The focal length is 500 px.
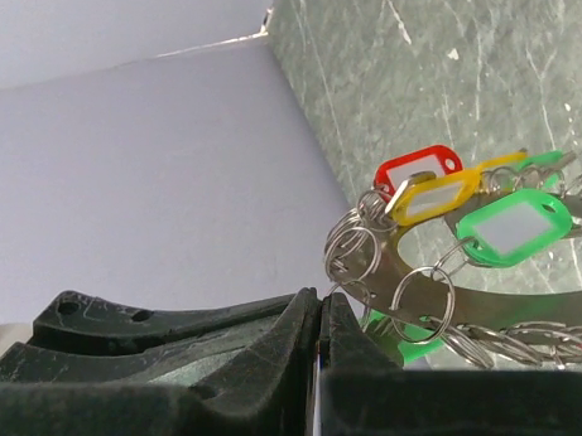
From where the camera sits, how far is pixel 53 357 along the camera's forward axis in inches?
7.34

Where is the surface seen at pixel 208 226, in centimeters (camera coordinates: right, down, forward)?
(-11.8, 1.3, 74.4)

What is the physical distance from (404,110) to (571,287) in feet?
0.900

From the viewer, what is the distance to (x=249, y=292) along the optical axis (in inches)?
28.65

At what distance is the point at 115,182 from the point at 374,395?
73.9 centimetres

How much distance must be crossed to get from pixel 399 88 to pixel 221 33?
374 millimetres

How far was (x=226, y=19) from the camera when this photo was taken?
801 millimetres

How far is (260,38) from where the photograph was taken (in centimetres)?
87.6

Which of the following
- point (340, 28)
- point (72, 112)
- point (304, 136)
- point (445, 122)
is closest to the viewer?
point (445, 122)

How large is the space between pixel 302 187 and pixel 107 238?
29.7cm

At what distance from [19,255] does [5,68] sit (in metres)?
0.247

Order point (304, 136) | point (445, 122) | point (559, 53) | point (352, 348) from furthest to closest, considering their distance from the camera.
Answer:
point (304, 136), point (445, 122), point (559, 53), point (352, 348)

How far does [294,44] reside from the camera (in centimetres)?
76.8

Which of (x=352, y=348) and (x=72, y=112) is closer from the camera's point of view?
(x=352, y=348)

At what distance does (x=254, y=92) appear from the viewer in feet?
2.752

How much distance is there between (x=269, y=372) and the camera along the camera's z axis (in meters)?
0.085

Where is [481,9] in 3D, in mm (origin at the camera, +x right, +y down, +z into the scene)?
(175, -192, 446)

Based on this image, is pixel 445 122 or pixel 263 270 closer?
pixel 445 122

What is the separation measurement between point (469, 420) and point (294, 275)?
2.373 ft

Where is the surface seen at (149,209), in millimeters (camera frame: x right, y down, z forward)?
(-199, -11, 729)

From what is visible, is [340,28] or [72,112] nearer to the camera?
[340,28]

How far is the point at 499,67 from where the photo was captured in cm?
44.8

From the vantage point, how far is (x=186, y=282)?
0.709 meters
